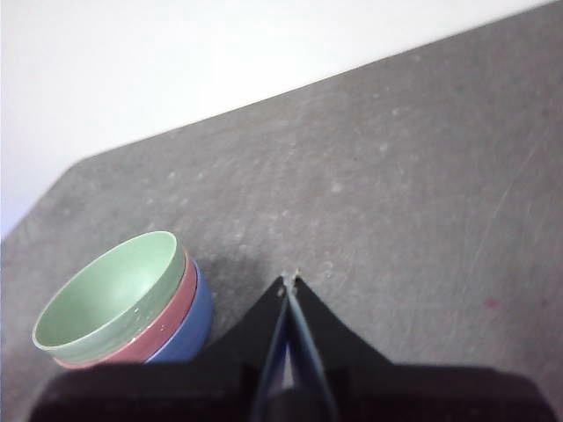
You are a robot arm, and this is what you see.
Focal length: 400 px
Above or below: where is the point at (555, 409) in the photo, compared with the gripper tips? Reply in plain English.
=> In the photo, the point at (555, 409) is below the gripper tips.
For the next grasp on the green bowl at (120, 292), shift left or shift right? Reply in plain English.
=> Compared with the jaws, the green bowl at (120, 292) is off to the left.
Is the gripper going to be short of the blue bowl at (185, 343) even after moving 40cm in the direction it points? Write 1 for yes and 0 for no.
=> 0
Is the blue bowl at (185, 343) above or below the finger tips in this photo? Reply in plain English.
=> In the photo, the blue bowl at (185, 343) is below the finger tips.
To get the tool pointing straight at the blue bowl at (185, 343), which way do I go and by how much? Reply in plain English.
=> Before approaching the blue bowl at (185, 343), the arm must first move 9.2cm to the left and 16.9cm down.
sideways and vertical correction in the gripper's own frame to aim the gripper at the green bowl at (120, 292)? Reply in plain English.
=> The sideways and vertical offset from the gripper's axis to the green bowl at (120, 292) is 18.7cm to the left and 17.4cm down.
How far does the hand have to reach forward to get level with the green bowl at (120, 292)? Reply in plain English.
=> Moving straight along its axis, the tool tip reaches the level of the green bowl at (120, 292) after 26.6cm.
